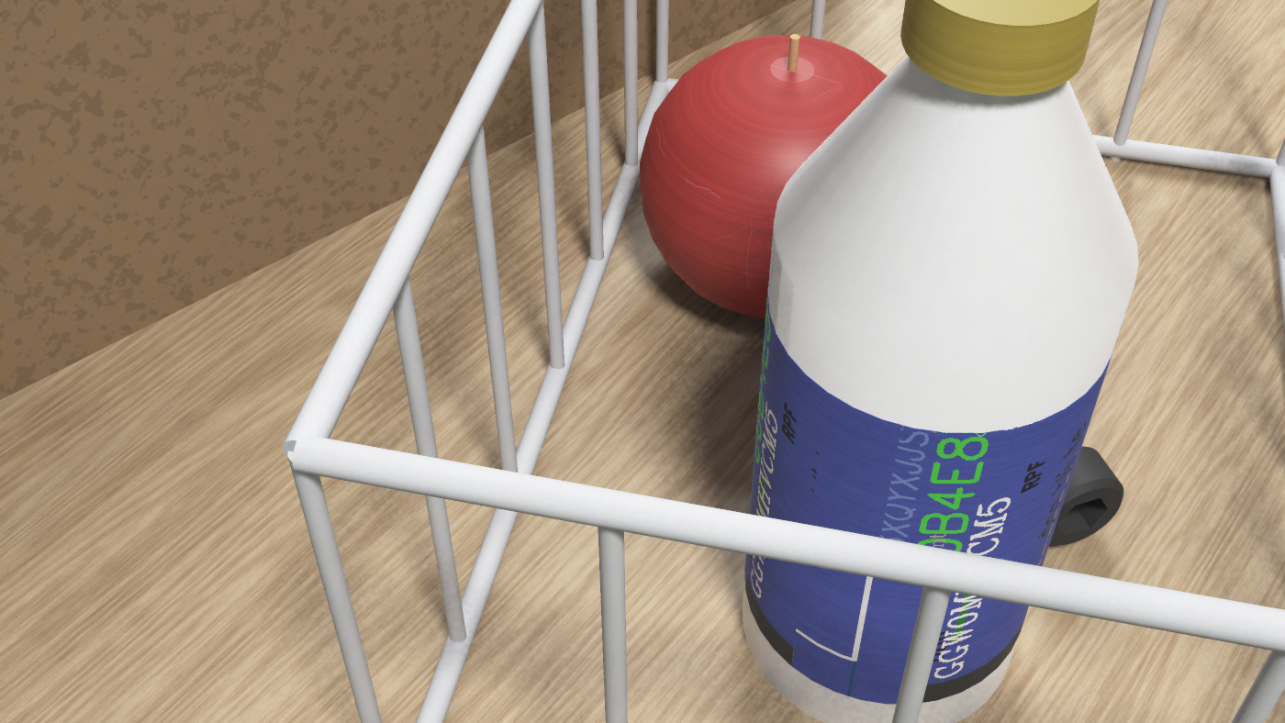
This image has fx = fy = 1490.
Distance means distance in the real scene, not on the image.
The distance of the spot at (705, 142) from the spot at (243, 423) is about 14.8 cm.
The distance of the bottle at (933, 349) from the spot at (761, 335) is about 18.1 cm.
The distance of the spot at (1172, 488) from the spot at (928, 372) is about 16.9 cm.
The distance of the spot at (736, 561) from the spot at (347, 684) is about 10.0 cm.
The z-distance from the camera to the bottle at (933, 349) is 25.2 cm.
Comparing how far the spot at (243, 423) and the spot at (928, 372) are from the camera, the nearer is the spot at (928, 372).
